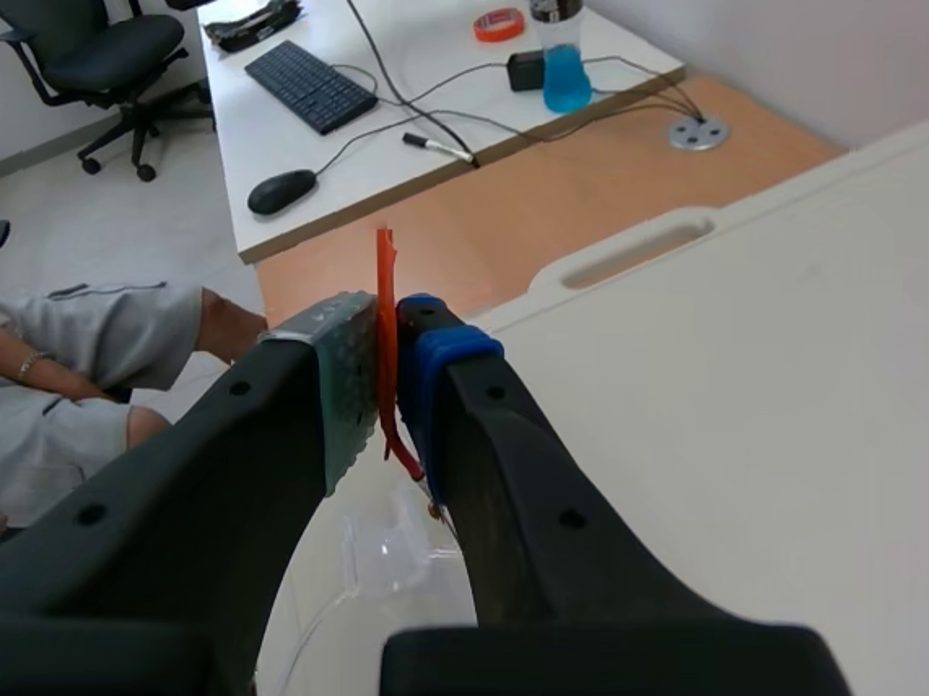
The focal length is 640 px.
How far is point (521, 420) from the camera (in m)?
0.08
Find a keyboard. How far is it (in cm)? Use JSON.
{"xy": [306, 87], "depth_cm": 114.3}
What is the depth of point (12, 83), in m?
2.78
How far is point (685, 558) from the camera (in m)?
0.27
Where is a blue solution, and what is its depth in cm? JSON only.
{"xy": [566, 87], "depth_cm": 89.7}
